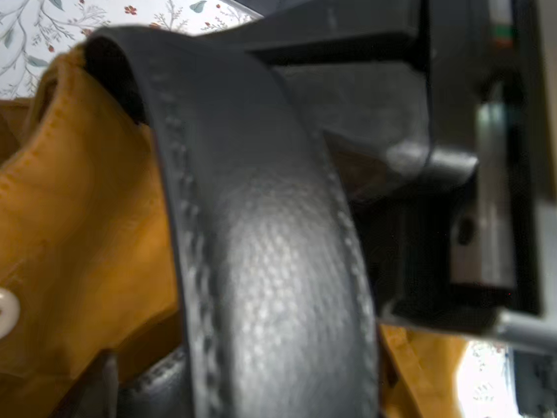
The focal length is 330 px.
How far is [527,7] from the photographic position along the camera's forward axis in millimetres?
85

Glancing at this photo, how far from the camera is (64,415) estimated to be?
0.217ft

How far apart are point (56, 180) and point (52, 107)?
0.62 inches

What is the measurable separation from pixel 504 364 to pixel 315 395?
18.85 inches

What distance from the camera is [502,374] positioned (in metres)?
0.435

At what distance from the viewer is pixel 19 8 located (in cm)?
33.8

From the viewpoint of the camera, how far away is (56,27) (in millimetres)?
350

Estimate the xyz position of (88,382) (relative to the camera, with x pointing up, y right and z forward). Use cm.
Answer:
(-3.9, -4.6, 7.6)

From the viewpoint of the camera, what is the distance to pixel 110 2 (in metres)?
0.393

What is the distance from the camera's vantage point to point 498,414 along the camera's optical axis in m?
0.415

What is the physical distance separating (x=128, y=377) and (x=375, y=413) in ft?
0.238

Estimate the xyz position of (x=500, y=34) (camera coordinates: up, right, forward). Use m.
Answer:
(0.037, 0.047, 0.082)

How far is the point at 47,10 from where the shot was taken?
13.85 inches

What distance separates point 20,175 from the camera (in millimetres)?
63

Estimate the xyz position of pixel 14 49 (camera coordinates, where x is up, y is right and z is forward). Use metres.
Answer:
(0.174, -0.306, 0.319)

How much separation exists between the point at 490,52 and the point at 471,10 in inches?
0.41
